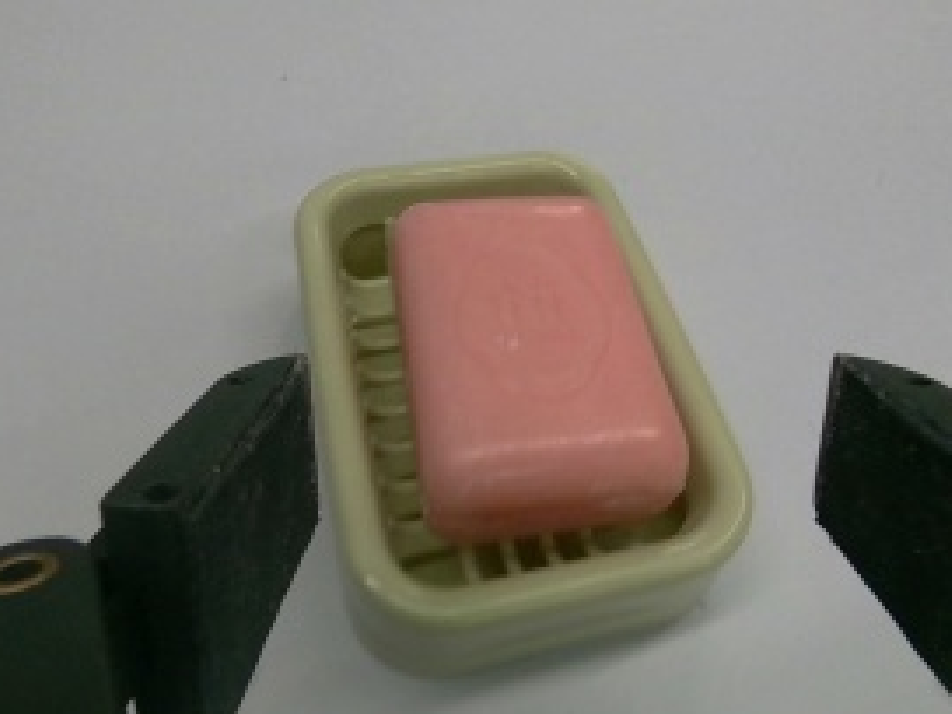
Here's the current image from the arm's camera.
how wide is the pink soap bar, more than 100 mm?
No
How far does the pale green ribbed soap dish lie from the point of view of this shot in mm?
197 mm.
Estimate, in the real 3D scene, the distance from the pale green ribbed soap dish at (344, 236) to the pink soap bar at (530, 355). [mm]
Just about 71 mm.
